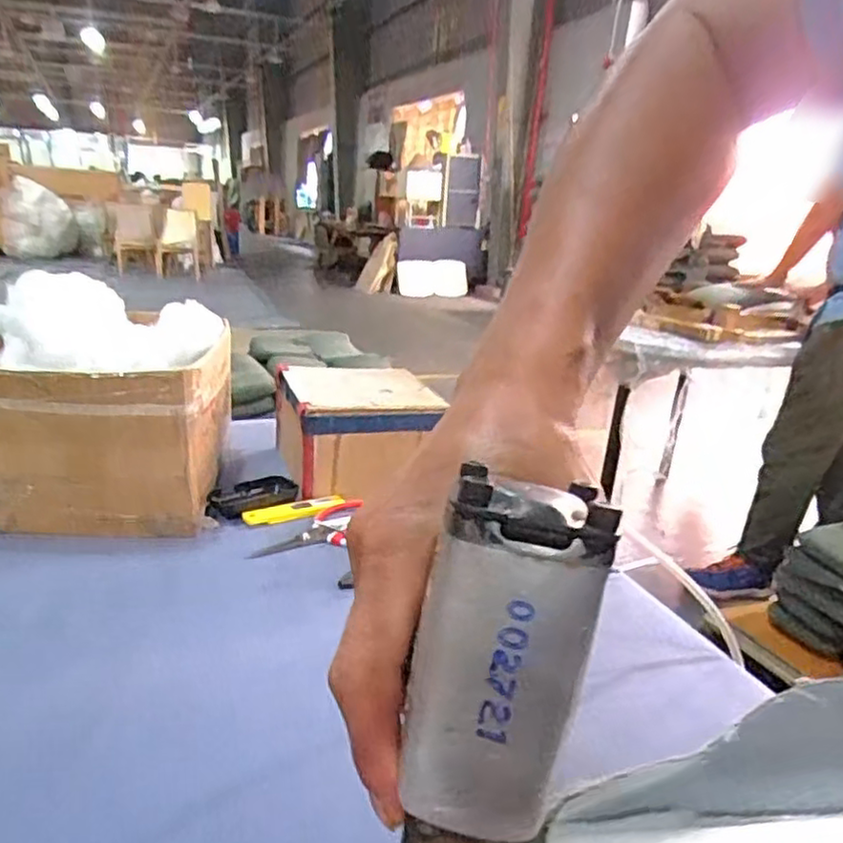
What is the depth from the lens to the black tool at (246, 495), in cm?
87.4
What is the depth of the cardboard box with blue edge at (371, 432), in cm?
98.5
